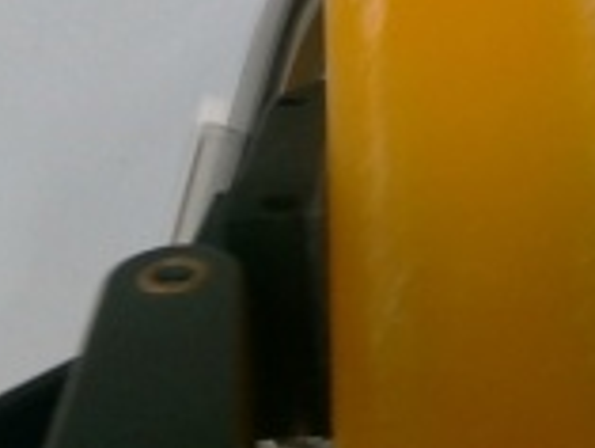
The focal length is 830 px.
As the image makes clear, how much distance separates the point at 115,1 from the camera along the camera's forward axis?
190 millimetres

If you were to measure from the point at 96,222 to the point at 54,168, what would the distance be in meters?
0.01

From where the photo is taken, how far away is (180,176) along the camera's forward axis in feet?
0.60

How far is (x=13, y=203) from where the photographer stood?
19.0cm

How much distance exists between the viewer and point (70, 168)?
0.19 m

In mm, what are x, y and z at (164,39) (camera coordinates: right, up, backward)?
(-29, 41, -186)

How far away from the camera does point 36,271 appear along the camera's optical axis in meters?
0.19

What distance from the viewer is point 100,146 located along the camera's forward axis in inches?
7.36

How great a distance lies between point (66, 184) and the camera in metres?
0.19

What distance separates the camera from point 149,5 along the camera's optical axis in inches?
7.39

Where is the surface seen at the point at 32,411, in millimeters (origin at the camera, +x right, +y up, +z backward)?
(-21, -15, -73)

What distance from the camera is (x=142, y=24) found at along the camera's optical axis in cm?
18.8

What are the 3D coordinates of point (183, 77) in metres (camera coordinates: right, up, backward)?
(-0.024, 0.032, -0.185)
